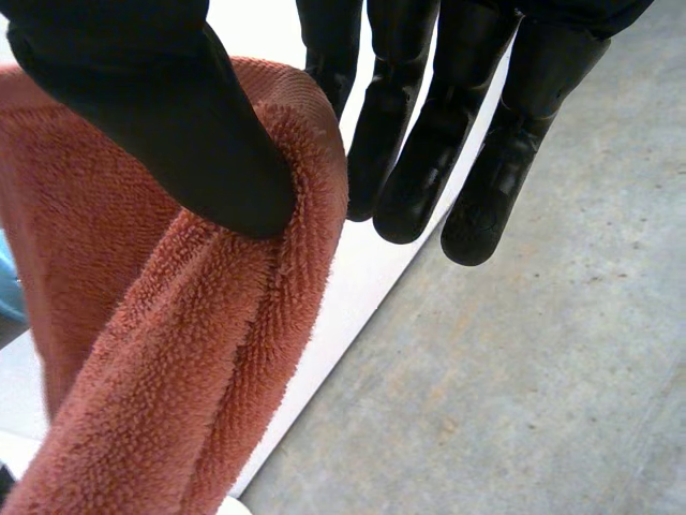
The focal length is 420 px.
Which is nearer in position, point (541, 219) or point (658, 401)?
point (658, 401)

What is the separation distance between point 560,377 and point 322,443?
49.9 cm

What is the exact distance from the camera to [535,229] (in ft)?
2.908

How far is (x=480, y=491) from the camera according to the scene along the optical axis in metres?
0.665

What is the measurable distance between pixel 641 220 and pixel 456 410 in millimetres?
482

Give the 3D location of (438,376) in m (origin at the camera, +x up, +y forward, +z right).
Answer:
(-0.240, 0.829, 0.196)

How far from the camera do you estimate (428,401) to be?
0.810m

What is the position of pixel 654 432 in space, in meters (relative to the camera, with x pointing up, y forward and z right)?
(-0.247, 0.578, 0.435)

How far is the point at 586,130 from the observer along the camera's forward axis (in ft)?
3.126

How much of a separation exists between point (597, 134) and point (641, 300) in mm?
428

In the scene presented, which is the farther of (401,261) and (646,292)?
(401,261)

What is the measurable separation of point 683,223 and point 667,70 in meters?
0.425

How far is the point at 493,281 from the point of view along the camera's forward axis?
2.867ft

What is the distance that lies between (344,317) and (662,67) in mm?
903

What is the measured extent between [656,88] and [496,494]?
35.05 inches

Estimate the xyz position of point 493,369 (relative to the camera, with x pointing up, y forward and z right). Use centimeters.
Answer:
(-21.1, 76.7, 28.1)

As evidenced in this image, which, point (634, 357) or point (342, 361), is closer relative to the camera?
point (634, 357)

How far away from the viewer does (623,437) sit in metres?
0.595

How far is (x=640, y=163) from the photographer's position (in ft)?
2.711

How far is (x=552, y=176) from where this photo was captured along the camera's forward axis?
93.7 centimetres

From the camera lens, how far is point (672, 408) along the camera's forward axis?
1.905 feet
